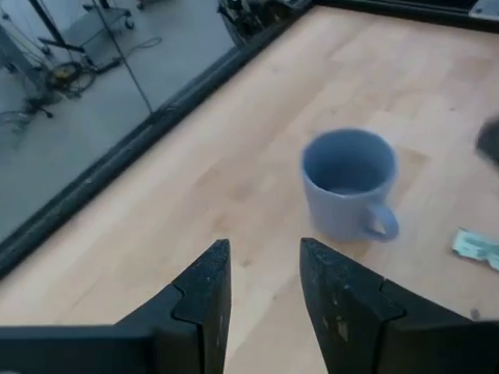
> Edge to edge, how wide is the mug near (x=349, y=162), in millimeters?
Around 76 millimeters.
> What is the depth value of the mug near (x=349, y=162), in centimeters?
Around 36.1 centimeters.
